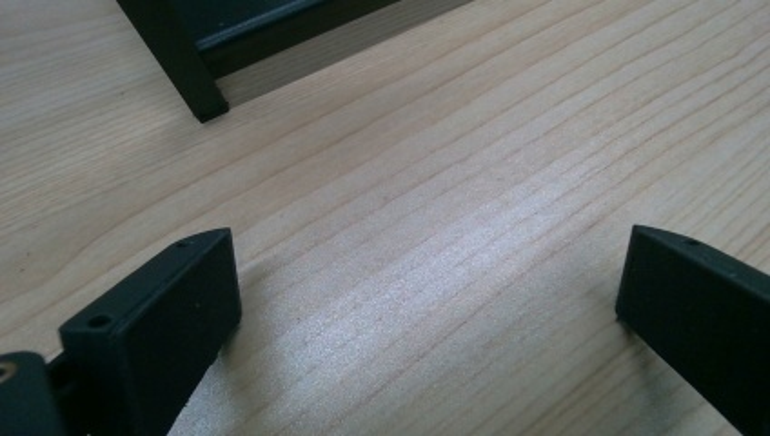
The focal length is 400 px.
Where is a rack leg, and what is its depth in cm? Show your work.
Pixel: (180, 69)
Edges: (160, 63), (192, 42)
Size in the image = sqrt((192 - 160)**2 + (63 - 42)**2) = 38 px
Real size ~ 1.0 cm
Depth = focal length * real size / size in the image = 400 * 1.0 / 38 = 10.5 cm
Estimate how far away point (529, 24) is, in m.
0.140
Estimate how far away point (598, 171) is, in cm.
11.3
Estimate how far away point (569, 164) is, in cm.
11.4
